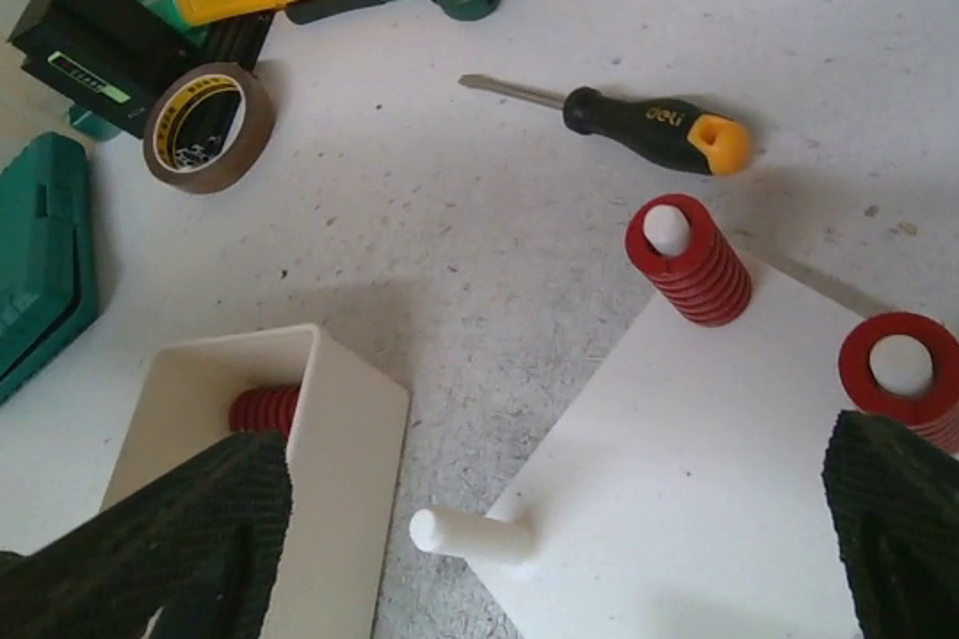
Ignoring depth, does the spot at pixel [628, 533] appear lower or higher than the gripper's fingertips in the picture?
lower
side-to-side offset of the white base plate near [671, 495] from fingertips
right by 4.4 cm
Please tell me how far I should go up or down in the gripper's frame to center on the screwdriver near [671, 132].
down by 2.8 cm
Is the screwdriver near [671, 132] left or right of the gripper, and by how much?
right by 5.2 cm
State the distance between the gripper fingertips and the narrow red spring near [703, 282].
14.7 cm
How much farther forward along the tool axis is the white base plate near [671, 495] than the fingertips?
10.2 cm
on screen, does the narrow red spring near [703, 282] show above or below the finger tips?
above
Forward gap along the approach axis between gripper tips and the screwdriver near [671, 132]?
21.1 cm
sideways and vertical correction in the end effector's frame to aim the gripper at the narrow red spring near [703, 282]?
right by 5.2 cm and down by 5.1 cm
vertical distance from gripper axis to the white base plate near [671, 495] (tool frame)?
down by 12.3 cm
